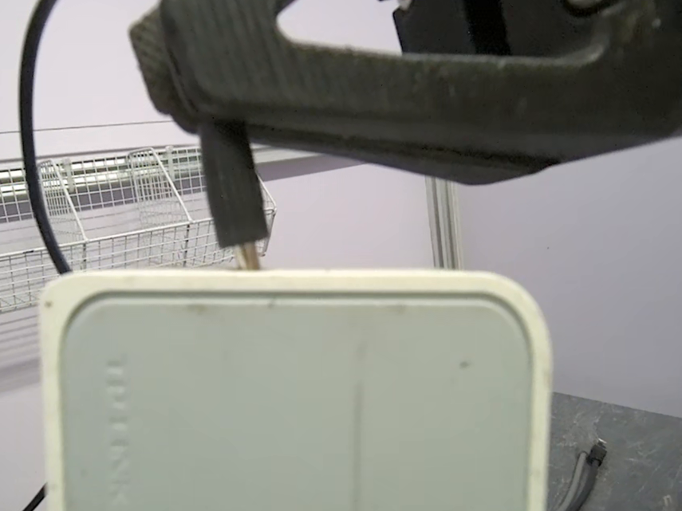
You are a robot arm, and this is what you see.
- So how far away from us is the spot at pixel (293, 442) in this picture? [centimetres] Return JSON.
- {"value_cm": 6.9}
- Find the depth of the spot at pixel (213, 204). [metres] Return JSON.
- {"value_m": 0.085}
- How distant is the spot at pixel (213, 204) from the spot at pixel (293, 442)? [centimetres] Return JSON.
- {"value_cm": 3.7}
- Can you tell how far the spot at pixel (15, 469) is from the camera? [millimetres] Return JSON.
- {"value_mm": 575}
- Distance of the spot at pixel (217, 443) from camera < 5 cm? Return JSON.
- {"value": false}
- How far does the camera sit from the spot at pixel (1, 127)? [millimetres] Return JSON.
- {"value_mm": 567}
